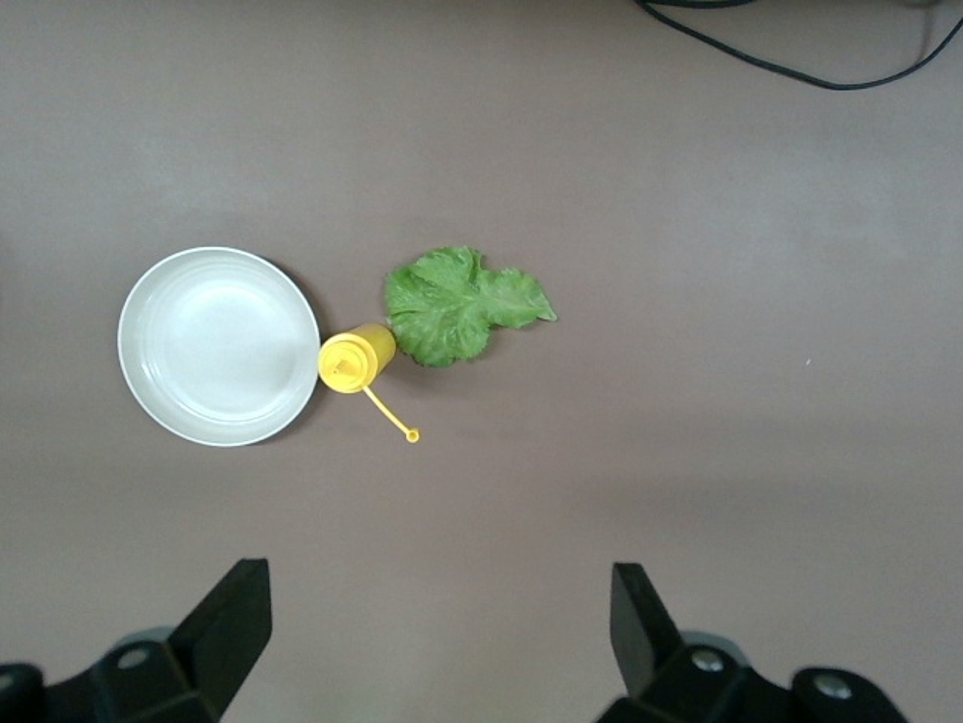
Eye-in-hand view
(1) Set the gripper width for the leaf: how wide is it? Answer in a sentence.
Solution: The leaf is approximately 14.0 cm in width.
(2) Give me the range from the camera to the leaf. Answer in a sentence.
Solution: Seen from the camera, the leaf lies at a depth of 58.3 cm.
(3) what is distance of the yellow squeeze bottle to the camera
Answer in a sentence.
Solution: Looking through the camera, the yellow squeeze bottle is about 45.0 cm away.
